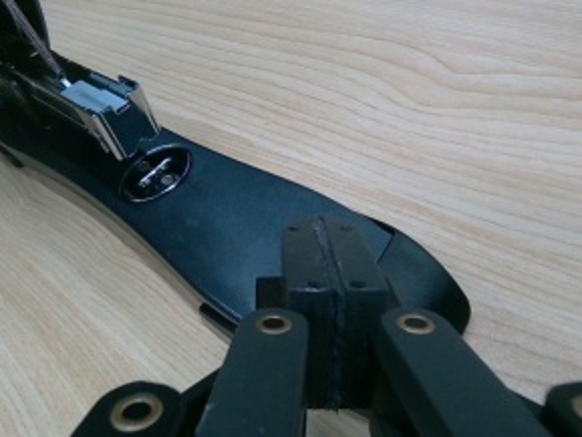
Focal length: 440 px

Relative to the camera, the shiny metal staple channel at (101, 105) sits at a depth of 13.4 cm.
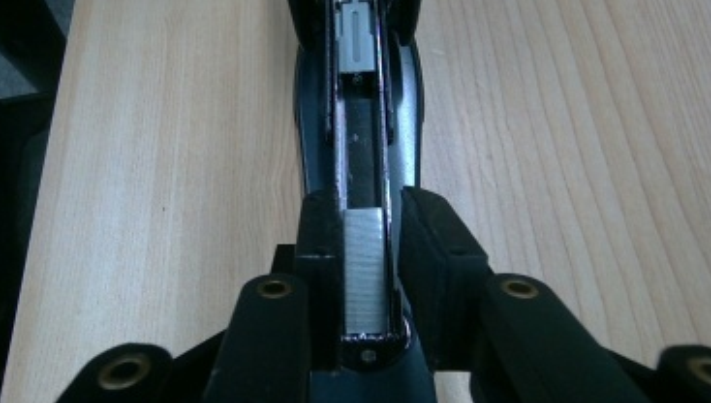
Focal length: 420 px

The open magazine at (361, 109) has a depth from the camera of 13.9 cm.
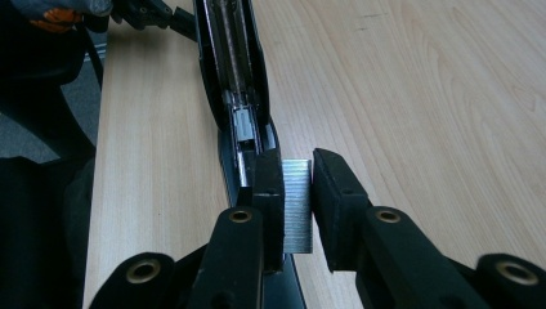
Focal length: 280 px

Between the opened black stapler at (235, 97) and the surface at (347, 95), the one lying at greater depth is the surface at (347, 95).
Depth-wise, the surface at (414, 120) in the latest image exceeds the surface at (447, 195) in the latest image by 3.5 cm.
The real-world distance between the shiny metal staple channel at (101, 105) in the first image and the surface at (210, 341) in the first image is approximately 7.9 cm.
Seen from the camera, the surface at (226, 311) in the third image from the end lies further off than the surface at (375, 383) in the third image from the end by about 3.0 cm.
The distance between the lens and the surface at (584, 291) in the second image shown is 15.7 cm.
